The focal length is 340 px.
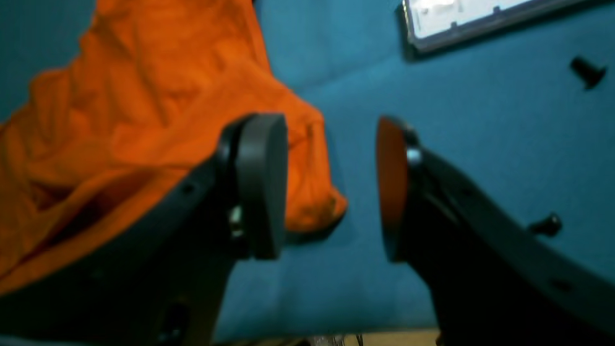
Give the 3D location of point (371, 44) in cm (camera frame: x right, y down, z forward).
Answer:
(4.6, -9.3, 23.8)

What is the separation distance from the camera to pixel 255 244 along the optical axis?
0.094 meters

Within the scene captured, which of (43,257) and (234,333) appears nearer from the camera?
(234,333)

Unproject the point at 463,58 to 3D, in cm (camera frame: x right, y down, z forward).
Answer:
(9.9, -7.3, 20.7)

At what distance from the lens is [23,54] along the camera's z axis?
479 mm

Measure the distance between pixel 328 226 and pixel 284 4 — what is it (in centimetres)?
18.7

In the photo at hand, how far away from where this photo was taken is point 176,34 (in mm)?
322

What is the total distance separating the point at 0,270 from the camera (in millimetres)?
394

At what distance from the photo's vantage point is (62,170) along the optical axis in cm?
35.7

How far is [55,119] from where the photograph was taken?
396 millimetres

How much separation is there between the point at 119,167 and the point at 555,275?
0.329 meters

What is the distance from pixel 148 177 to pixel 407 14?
24.7cm

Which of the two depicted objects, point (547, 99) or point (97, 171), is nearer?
point (547, 99)

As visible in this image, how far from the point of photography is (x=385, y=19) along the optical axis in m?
0.235

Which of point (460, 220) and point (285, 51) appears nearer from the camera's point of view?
point (460, 220)

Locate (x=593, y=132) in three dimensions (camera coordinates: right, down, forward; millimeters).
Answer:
(154, -22, 171)

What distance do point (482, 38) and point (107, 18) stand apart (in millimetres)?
361

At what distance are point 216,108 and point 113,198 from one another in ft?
0.458

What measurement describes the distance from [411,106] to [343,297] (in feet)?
0.433

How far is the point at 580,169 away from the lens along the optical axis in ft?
0.562

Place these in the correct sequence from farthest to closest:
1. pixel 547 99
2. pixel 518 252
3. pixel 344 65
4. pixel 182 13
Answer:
1. pixel 182 13
2. pixel 344 65
3. pixel 547 99
4. pixel 518 252

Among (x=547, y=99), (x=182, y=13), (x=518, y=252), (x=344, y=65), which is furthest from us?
(x=182, y=13)

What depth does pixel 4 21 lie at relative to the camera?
0.529m
